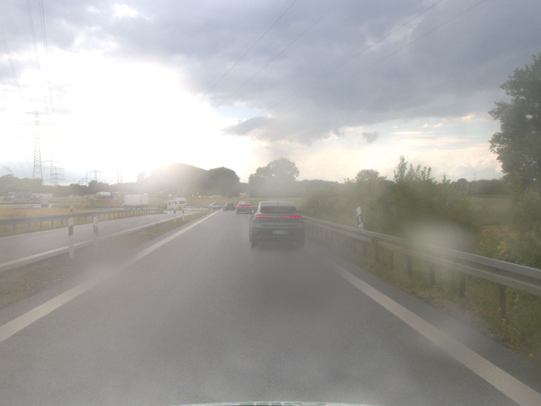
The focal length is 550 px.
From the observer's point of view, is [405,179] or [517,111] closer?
[405,179]

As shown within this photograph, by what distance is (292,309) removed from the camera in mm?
7955

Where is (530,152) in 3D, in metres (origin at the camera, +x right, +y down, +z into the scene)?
(36.12, -6.68, 77.03)

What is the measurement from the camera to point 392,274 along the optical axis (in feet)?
38.9

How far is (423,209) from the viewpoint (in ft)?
56.0

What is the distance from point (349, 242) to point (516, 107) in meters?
72.2

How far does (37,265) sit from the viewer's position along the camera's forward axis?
43.5ft

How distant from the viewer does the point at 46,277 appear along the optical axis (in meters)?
11.4

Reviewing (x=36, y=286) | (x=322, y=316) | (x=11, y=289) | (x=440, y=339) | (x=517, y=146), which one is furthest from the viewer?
(x=517, y=146)

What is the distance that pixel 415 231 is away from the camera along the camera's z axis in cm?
1779

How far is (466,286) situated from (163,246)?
11925 millimetres

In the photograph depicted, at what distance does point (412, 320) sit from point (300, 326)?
157 centimetres

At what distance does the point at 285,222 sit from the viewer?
1688 cm

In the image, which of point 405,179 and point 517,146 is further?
point 517,146

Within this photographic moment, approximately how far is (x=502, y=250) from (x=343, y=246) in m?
6.80

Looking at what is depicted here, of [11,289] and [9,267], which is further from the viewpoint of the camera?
[9,267]

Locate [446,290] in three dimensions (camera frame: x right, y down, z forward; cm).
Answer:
(295, 140, 926)

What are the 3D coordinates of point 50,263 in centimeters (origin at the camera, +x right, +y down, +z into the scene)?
(-570, 149, 1401)

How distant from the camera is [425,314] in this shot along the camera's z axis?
777cm

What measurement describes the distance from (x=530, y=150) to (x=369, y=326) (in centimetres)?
7888

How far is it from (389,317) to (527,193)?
4.49 m

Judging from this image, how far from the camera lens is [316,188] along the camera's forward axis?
151 feet

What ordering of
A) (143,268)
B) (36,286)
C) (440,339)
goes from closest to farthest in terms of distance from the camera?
(440,339)
(36,286)
(143,268)
